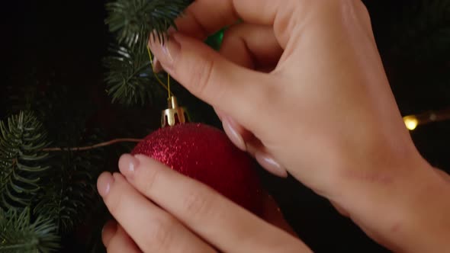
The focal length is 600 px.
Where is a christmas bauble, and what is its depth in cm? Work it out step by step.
Position in the image: (206, 160)
Edges: (152, 132), (261, 190)
Size in the image = √((261 − 152)² + (190 − 132)²) = 123 px
True size ≈ 5.5 cm
Depth = focal length × true size ÷ size in the image = 600 × 5.5 ÷ 123 = 26.8 cm
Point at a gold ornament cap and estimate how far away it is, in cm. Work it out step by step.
Position in the image: (172, 113)
Edges: (170, 126), (175, 97)
Size in the image = √((175 − 170)² + (126 − 97)²) = 29 px
True size ≈ 1.4 cm
Depth = focal length × true size ÷ size in the image = 600 × 1.4 ÷ 29 = 29.0 cm
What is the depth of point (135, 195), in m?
0.277
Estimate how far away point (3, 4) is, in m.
0.341
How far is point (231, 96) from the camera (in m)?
0.270
